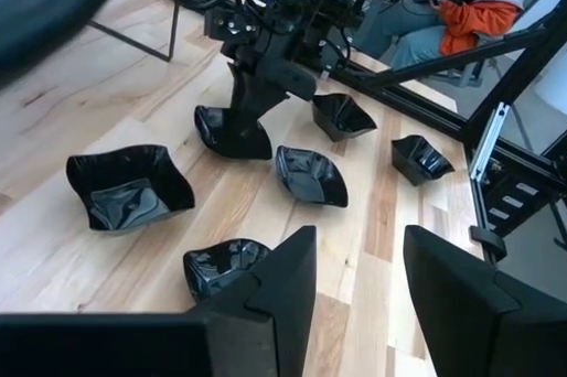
The Euclidean distance from the gripper fingertips to the glossy black wavy-rimmed mini plate at (x=127, y=182) is 13 inches.
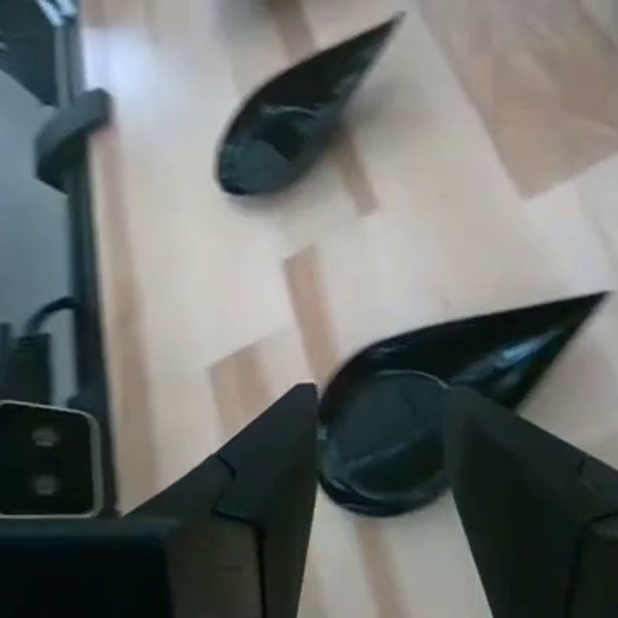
The Euclidean distance from the gripper fingertips to the teardrop-shaped plate at (x=284, y=122) is 6 inches.
